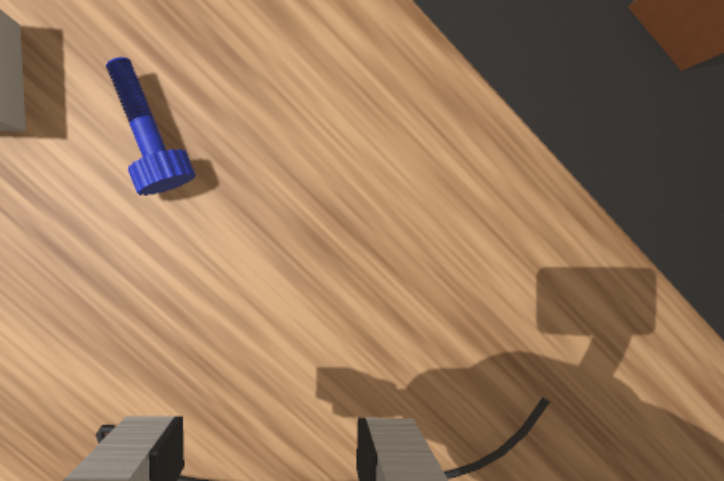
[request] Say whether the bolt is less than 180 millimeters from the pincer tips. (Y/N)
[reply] Y
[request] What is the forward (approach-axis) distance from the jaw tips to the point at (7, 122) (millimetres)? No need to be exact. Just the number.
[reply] 91
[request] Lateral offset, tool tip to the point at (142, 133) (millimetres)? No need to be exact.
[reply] 66 left
